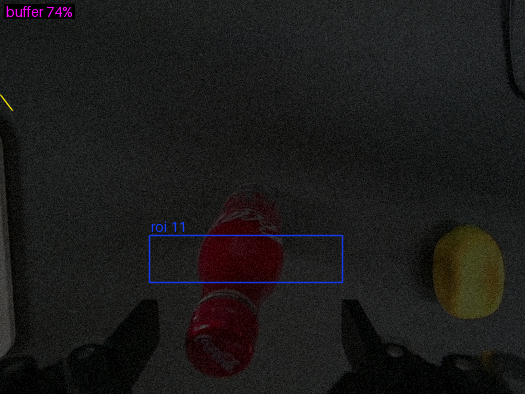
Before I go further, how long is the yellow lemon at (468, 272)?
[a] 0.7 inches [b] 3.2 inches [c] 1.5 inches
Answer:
b
